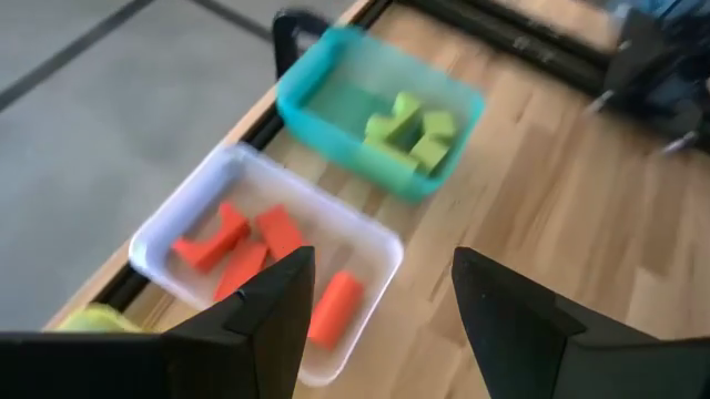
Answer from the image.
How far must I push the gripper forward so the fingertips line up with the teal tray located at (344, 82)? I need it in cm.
approx. 36.2 cm

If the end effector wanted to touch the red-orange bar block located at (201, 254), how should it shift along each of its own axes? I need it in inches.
5.7 in to the left / 3.6 in down / 7.0 in forward

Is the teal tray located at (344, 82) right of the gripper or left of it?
left

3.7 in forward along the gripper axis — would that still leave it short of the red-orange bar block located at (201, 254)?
yes

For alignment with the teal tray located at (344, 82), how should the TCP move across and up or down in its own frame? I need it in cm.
2.8 cm to the left / 4.4 cm up

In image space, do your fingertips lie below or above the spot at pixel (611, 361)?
above

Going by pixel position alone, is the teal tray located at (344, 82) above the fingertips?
yes

